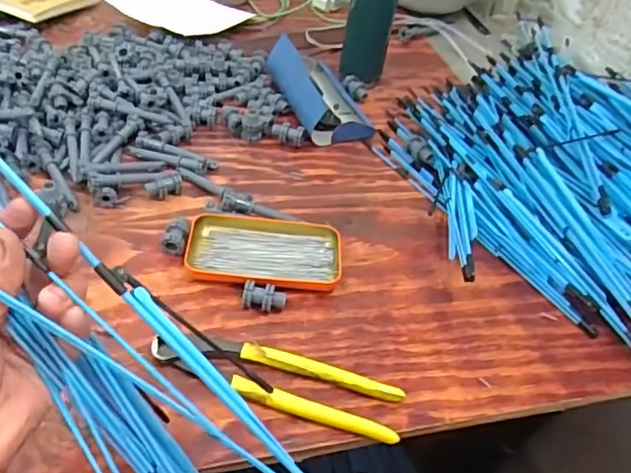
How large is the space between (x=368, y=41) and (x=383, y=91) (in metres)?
0.072

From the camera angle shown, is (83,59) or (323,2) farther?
(323,2)

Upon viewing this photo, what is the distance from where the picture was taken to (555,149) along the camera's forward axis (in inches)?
27.15

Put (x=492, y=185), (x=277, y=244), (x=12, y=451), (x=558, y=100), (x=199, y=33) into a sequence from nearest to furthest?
1. (x=12, y=451)
2. (x=277, y=244)
3. (x=492, y=185)
4. (x=558, y=100)
5. (x=199, y=33)

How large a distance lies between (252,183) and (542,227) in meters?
0.309

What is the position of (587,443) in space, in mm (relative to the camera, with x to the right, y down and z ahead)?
(459, 351, 1026)

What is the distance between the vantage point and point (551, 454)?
43.10 inches

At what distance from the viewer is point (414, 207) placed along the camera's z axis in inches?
25.95

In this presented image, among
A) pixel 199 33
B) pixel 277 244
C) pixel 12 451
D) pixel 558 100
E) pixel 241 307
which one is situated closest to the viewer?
pixel 12 451

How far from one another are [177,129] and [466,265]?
14.27 inches

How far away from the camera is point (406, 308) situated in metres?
0.557

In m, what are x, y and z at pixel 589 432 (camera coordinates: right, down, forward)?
(0.462, 0.332, 1.022)

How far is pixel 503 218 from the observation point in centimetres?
62.8

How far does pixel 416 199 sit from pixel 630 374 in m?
0.267

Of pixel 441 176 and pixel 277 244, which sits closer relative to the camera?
pixel 277 244

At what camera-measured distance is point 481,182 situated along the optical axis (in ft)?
2.141

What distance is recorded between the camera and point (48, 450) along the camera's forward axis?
0.417 metres

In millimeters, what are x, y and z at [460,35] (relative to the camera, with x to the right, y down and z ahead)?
(245, -342, 1014)

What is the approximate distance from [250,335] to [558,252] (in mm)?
317

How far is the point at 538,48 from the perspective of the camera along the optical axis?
0.804m

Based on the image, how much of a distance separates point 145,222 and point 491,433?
826 millimetres

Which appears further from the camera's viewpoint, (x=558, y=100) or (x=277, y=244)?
(x=558, y=100)

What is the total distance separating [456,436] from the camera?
1160mm
